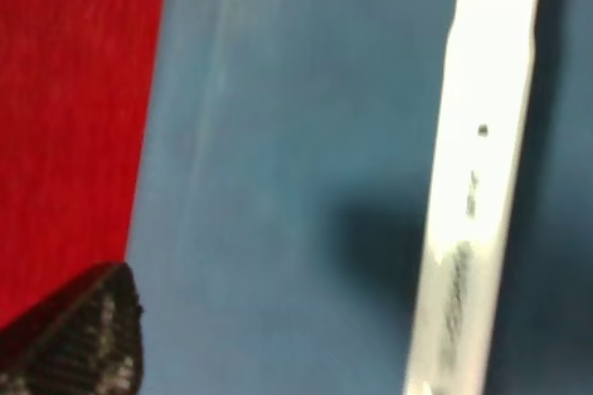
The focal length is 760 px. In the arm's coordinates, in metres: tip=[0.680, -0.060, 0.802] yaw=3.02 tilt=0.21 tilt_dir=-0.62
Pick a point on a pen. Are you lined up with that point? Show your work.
Pen: pixel (487, 145)
Where the gripper would land: (448, 235)
Error right in the image: about 0.008 m
Error up in the image: about 0.019 m
Image right, in the arm's axes = (cos(yaw), sin(yaw)) = (cos(3.02), sin(3.02)) = (-0.993, 0.121)
Image up, in the arm's axes = (-sin(yaw), cos(yaw)) = (-0.121, -0.993)
Move = error right * image right + error up * image up = 0.008 * (-0.993, 0.121) + 0.019 * (-0.121, -0.993) = (-0.010, -0.018) m
New position = tip + move = (0.680, -0.060) + (-0.010, -0.018) = (0.670, -0.078) m
Distance to move = sqrt((-0.010)^2 + (-0.018)^2) = 0.021 m
Lined up (within 0.02 m)? 0.021 >= 0.02, so no
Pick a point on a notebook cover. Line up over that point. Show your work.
Notebook cover: pixel (301, 69)
Where the gripper would land: (448, 235)
Error right in the image: about -0.033 m
Error up in the image: about 0.028 m
Image right, in the arm's axes = (cos(yaw), sin(yaw)) = (cos(3.02), sin(3.02)) = (-0.993, 0.121)
Image up, in the arm's axes = (-sin(yaw), cos(yaw)) = (-0.121, -0.993)
Move = error right * image right + error up * image up = -0.033 * (-0.993, 0.121) + 0.028 * (-0.121, -0.993) = (0.029, -0.032) m
New position = tip + move = (0.680, -0.060) + (0.029, -0.032) = (0.709, -0.092) m
Distance to move = sqrt(0.029^2 + (-0.032)^2) = 0.043 m
Lined up to begin with (within 0.02 m)? 0.043 >= 0.02, so no
